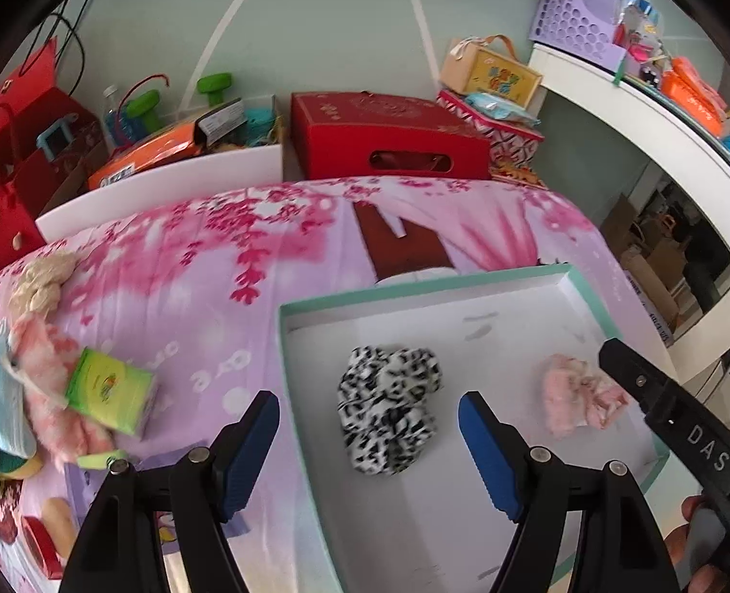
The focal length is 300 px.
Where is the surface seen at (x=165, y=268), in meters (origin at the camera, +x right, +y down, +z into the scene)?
(-0.183, -0.029, 0.227)

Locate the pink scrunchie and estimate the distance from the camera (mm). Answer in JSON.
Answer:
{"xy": [578, 397], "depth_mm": 166}

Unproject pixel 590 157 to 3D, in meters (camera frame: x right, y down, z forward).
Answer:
(0.915, -0.593, 0.853)

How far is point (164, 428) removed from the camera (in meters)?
0.147

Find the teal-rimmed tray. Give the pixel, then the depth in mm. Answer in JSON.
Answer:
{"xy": [417, 289], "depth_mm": 217}

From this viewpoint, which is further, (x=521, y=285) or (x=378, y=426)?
(x=521, y=285)

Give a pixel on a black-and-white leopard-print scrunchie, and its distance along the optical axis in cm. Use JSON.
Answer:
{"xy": [390, 414], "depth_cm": 13.3}

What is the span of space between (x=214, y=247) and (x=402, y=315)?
181mm

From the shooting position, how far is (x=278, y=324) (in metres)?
0.175

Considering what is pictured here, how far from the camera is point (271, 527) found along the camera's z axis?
0.405ft

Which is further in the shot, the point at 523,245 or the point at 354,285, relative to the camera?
the point at 523,245

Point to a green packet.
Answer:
[110, 390]

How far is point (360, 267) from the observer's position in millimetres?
254

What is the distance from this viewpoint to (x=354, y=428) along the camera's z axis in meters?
0.144

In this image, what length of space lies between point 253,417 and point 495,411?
16.6cm

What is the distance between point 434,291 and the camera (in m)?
0.225

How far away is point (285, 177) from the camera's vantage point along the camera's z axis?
0.380m

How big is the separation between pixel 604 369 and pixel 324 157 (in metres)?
0.405

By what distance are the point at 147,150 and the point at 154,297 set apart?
0.240 meters

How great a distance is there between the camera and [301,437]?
157mm

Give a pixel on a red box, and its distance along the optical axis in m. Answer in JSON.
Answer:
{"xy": [390, 137], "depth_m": 0.405}

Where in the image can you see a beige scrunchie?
(43, 279)

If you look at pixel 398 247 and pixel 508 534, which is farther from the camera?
pixel 398 247
